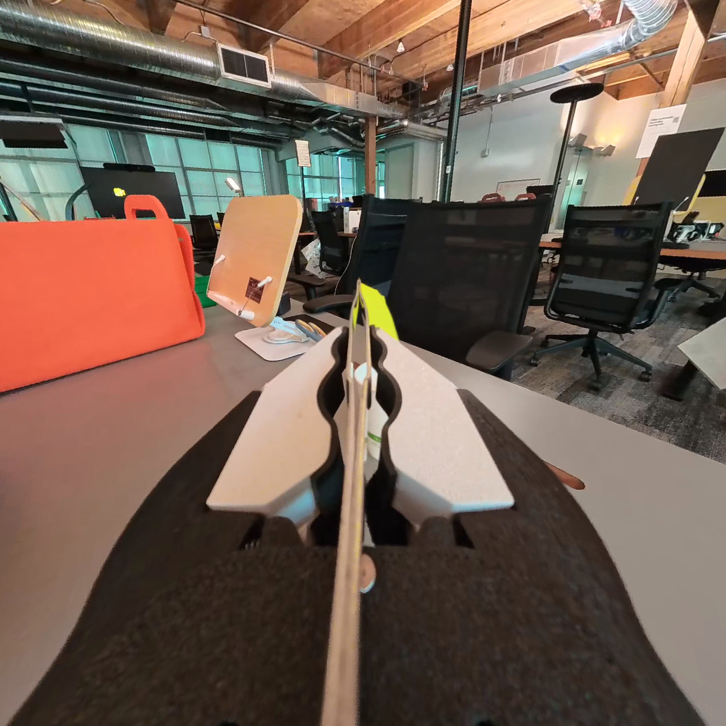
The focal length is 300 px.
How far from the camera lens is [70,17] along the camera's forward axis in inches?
121.80

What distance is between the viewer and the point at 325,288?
4.020m

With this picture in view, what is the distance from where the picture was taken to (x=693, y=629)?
0.732ft

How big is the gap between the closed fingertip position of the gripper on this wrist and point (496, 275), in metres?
0.843

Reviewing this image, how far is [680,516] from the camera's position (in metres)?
0.305

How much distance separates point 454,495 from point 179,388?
59.3 centimetres

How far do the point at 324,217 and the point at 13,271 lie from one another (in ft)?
10.235

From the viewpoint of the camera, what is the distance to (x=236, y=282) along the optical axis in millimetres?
640

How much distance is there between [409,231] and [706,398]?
2019 mm

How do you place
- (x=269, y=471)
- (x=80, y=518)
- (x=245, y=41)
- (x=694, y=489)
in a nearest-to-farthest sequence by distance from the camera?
(x=269, y=471) → (x=80, y=518) → (x=694, y=489) → (x=245, y=41)

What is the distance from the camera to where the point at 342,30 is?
15.078 feet

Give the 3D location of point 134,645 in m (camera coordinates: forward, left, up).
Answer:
(0.042, 0.032, -0.039)

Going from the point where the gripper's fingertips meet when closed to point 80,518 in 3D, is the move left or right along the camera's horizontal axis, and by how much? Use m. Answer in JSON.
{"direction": "left", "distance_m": 0.287}

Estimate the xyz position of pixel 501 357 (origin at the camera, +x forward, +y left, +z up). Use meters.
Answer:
(0.626, -0.285, 0.012)

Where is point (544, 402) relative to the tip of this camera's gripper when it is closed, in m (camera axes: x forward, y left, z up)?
(0.339, -0.294, -0.079)

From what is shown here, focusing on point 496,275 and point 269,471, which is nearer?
point 269,471

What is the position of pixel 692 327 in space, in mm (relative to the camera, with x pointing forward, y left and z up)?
(2738, -2959, 321)

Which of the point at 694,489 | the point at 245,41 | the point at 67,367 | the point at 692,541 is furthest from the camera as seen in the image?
the point at 245,41

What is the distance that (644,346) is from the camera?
7.774 ft

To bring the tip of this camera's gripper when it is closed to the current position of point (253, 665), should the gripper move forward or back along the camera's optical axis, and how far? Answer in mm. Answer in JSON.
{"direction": "back", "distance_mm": 112}

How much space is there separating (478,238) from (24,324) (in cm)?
103.2

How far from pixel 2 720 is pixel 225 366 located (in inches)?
19.30

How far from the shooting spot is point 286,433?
80mm

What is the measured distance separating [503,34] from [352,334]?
6.272m

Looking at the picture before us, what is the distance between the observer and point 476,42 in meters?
4.395

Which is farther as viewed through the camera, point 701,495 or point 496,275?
point 496,275

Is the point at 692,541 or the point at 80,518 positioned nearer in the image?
the point at 692,541
